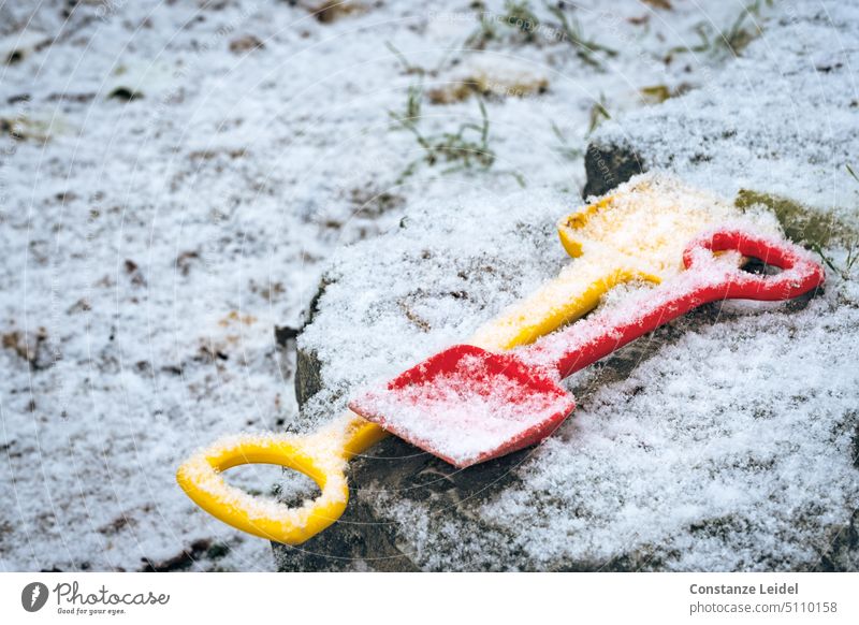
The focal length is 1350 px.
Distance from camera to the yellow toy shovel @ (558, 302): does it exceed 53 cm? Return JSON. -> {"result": true}
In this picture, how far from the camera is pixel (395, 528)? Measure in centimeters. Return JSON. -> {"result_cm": 77.5}
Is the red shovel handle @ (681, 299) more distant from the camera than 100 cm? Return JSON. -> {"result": false}
